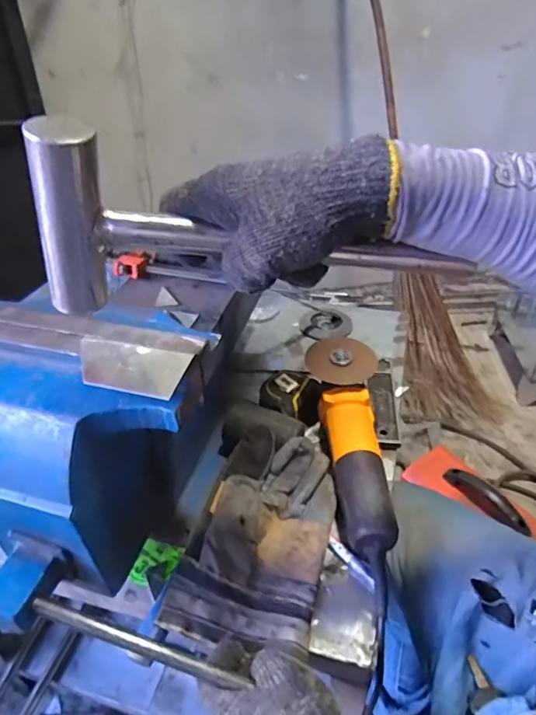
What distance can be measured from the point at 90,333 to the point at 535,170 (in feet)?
1.172

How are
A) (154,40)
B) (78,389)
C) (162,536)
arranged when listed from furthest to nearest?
(154,40) > (162,536) > (78,389)

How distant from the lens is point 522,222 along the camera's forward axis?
0.997ft

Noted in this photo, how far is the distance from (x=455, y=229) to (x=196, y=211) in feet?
0.537

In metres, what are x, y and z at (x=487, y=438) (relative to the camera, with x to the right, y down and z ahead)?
(0.599, 0.222, 1.360)

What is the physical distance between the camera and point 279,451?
0.596 meters

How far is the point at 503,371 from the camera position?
163.3cm

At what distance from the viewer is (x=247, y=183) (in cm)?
29.6

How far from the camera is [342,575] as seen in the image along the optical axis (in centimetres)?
54.2

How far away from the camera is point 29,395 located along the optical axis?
0.402 m

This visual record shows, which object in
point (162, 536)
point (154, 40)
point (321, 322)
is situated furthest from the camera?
point (154, 40)

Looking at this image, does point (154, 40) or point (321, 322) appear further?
point (154, 40)

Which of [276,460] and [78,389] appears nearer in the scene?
[78,389]

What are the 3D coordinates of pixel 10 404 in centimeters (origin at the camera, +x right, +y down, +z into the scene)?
(-20.5, 3.7, 39.7)

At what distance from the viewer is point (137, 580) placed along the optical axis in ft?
1.756

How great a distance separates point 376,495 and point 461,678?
0.185 m

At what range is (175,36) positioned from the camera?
1393 mm

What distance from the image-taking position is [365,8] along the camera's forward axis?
1.410 m

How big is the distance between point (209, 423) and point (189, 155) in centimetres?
116.2

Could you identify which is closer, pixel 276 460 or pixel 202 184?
pixel 202 184

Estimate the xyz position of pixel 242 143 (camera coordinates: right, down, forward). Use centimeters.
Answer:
(-8.0, -67.8, 157.8)

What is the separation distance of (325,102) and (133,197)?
2.208 feet

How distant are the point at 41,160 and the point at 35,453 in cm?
22.9
